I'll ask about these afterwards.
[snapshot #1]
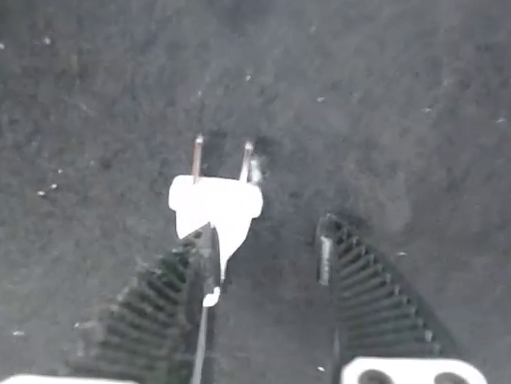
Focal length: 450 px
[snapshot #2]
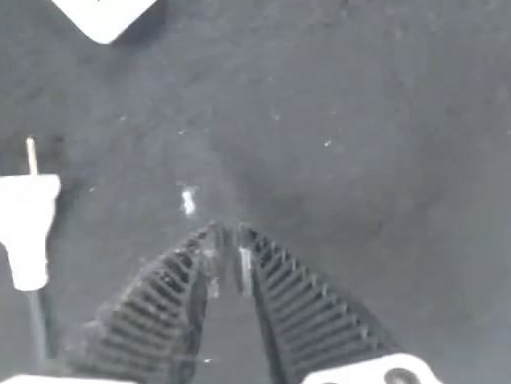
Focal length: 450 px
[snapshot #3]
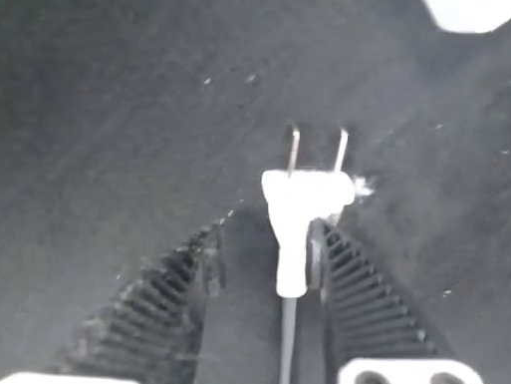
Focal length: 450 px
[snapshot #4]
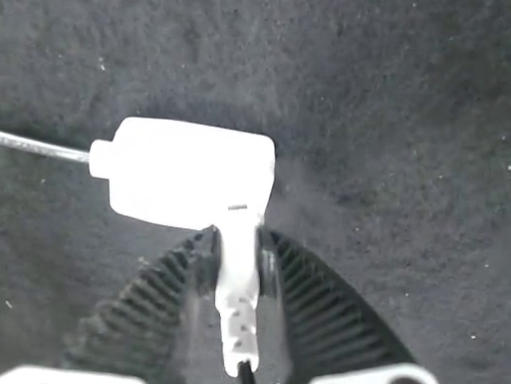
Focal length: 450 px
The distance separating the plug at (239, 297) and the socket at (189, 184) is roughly 4cm.
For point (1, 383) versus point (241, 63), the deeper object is point (241, 63).
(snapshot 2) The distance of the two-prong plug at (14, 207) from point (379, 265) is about 14cm.
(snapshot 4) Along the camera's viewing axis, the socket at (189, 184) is 13cm out.
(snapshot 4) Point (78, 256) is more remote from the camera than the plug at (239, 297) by 6cm.
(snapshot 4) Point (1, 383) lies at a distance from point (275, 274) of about 6cm.
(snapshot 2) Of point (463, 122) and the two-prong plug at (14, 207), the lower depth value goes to the two-prong plug at (14, 207).
